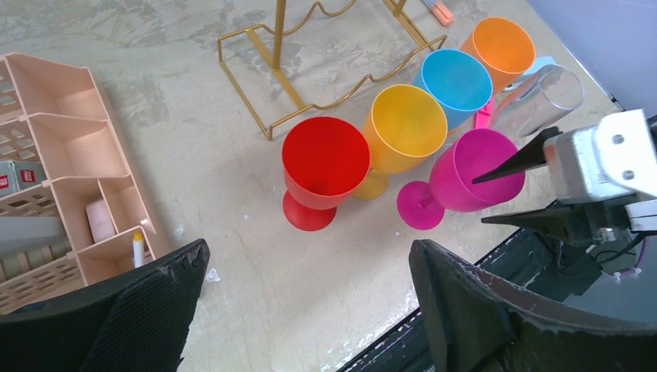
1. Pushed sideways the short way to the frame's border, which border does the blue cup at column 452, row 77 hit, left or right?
right
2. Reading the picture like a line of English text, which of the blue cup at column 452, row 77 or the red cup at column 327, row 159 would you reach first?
the red cup
